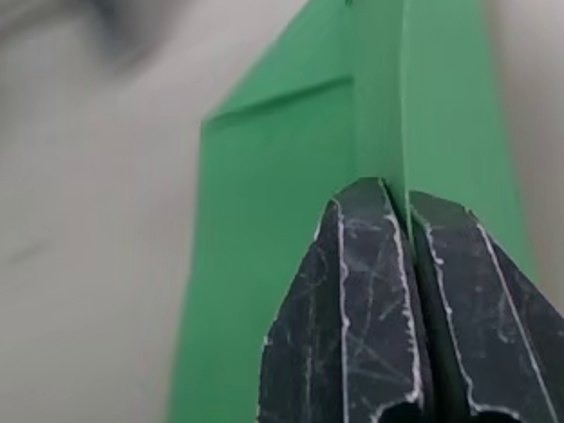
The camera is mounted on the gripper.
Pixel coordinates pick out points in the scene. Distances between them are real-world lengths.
The segment joining the spot at pixel x=152, y=387 and the spot at pixel x=385, y=246 has a length of 8.3 centimeters.
The spot at pixel x=192, y=308 lies at roughly 15.0 centimeters from the camera.
The spot at pixel x=505, y=62 lies at roughly 15.5 centimeters from the camera.
The distance between the lens and the spot at pixel x=548, y=118 is 14.3 centimeters.
